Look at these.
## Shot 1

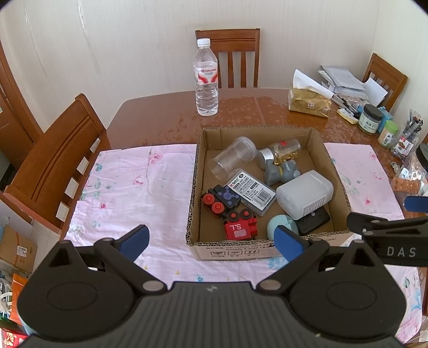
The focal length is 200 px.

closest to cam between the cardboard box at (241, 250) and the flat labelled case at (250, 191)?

The cardboard box.

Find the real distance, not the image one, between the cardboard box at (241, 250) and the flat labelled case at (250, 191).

4.6 inches.

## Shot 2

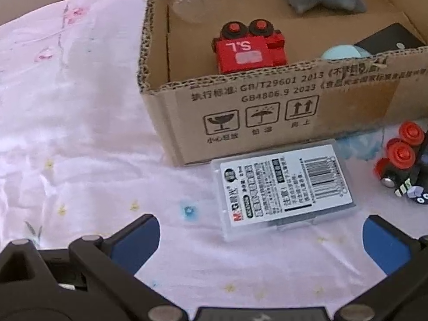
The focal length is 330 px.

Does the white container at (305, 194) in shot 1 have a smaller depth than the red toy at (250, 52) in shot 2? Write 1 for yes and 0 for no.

0

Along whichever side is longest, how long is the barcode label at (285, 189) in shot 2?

3.0 inches.

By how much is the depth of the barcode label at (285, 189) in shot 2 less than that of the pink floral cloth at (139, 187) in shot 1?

7.9 inches.

